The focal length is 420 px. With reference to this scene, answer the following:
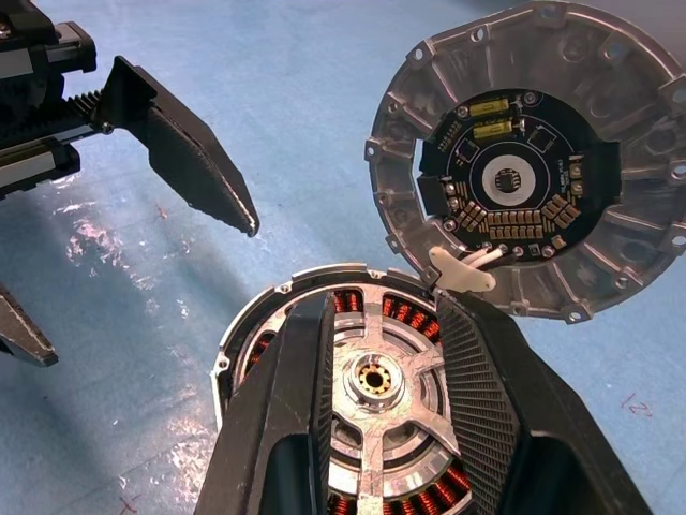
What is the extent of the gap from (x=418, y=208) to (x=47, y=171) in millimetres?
133

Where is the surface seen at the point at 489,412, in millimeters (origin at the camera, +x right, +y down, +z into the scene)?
(26, 26, 71)

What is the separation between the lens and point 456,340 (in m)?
0.087

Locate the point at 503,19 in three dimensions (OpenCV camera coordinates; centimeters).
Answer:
(4.3, -6.1, 10.6)

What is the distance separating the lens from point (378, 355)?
136 mm

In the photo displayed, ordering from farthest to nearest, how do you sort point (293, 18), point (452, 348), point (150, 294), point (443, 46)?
point (293, 18) > point (150, 294) > point (443, 46) > point (452, 348)

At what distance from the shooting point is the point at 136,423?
0.145 m

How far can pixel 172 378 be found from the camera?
6.22 inches

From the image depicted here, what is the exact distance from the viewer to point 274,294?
148 mm

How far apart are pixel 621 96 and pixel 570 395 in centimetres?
7.7

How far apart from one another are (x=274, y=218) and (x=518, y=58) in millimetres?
142

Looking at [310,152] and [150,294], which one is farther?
[310,152]

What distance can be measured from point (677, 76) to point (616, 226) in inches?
1.54

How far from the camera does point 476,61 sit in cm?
11.6

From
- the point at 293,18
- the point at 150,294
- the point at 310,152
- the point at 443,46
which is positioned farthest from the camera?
the point at 293,18

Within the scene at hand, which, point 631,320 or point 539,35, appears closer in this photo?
point 539,35

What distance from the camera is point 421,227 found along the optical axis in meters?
0.152

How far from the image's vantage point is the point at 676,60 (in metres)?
0.093

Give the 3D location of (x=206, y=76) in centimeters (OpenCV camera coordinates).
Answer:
(-9.7, -13.5, 31.4)

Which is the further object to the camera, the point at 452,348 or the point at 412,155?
the point at 412,155

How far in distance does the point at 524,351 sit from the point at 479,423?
0.050 ft

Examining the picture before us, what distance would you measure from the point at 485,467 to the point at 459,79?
0.331 feet

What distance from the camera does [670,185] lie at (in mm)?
103
